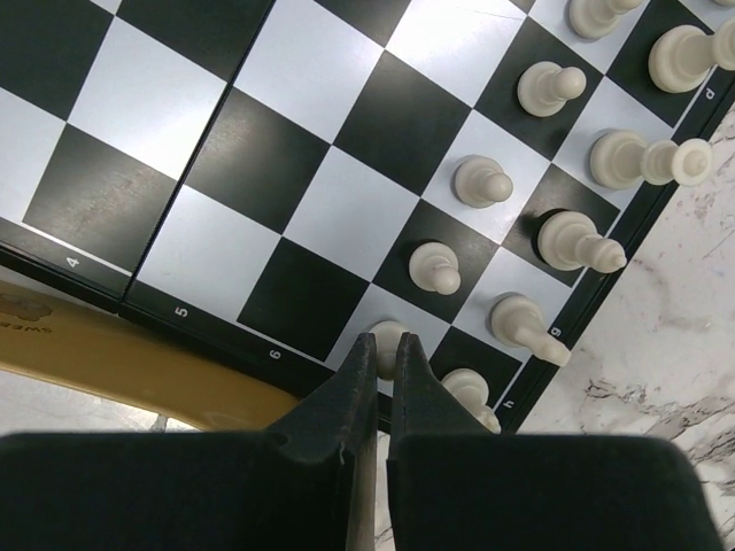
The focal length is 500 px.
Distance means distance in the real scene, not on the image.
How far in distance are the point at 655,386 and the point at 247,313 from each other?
0.556 ft

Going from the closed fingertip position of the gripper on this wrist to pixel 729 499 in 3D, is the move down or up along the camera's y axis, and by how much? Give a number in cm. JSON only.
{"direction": "down", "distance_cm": 8.8}

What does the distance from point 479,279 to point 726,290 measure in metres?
0.116

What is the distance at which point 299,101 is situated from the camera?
146mm

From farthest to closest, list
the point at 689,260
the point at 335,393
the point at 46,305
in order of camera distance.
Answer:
the point at 689,260
the point at 46,305
the point at 335,393

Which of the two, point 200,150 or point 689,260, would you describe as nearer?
point 200,150

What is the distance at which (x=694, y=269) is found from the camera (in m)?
0.189

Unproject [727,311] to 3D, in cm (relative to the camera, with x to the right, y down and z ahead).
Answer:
(15.2, 1.5, 19.5)

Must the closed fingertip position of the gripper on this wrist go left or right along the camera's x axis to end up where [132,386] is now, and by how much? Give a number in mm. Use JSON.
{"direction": "left", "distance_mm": 67}

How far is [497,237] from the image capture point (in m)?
0.161

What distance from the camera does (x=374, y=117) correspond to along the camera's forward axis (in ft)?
0.489

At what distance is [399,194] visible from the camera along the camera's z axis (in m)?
0.155

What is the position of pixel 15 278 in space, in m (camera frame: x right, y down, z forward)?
(-0.110, 0.001, 0.166)

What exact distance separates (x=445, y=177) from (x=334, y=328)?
60mm

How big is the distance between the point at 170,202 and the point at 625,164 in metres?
0.140

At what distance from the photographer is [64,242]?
0.497 feet

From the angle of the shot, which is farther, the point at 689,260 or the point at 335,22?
the point at 689,260

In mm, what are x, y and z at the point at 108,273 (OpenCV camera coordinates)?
(-76, 0, 155)

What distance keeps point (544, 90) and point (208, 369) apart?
0.133 m

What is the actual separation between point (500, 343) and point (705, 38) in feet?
0.373

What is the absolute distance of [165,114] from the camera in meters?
0.145

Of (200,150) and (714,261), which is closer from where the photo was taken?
(200,150)

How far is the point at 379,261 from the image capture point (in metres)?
0.160

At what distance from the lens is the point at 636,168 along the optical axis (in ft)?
0.489

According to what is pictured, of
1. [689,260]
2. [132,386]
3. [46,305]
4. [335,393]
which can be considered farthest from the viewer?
[689,260]

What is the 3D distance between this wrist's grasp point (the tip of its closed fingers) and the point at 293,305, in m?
0.035

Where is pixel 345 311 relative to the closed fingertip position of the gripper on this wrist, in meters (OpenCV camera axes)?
(-0.014, -0.009, 0.015)
